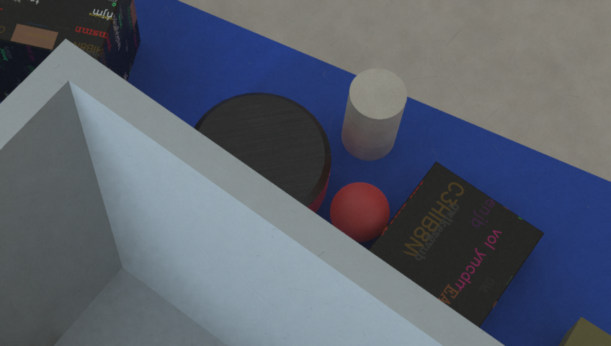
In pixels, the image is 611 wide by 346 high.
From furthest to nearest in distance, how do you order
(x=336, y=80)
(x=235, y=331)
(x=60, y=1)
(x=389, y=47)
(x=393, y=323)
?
(x=389, y=47) → (x=336, y=80) → (x=60, y=1) → (x=235, y=331) → (x=393, y=323)

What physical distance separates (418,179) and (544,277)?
95mm

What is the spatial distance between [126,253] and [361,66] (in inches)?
41.78

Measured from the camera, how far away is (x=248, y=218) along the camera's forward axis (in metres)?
0.42

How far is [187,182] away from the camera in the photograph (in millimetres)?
434

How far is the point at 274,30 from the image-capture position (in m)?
1.64

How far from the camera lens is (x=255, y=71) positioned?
2.264 feet

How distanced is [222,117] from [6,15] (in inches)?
5.31

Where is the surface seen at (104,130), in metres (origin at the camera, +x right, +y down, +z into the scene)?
(-0.084, -0.018, 0.451)

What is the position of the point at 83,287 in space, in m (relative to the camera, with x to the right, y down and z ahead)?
(-0.122, 0.063, 0.590)

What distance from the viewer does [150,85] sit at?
2.236 ft

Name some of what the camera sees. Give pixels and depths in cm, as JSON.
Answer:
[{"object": "box", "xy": [457, 243], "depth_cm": 61.6}]

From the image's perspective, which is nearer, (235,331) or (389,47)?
(235,331)

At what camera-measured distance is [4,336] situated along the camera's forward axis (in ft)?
1.75

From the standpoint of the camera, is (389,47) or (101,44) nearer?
(101,44)

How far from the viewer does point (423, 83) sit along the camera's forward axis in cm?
161.3

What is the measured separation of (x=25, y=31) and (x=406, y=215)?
9.43 inches

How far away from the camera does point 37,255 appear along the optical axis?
50.8 centimetres
